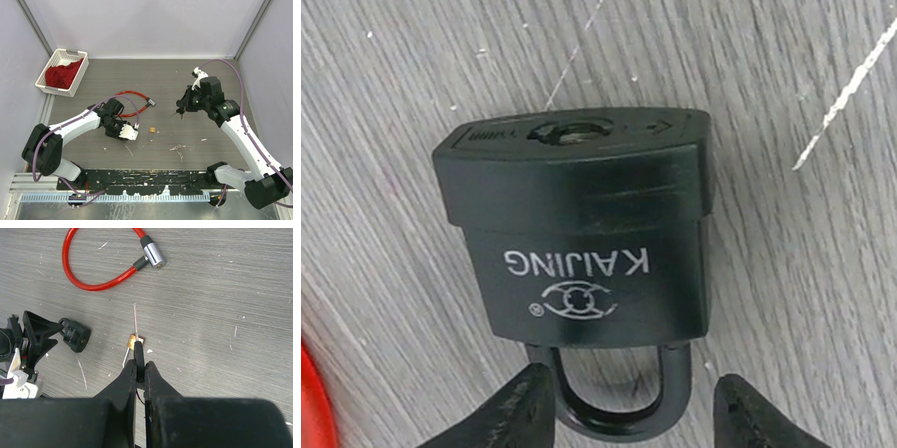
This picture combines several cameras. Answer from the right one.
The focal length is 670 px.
Side to side, the width of the black padlock at (x=578, y=231) is about two inches.
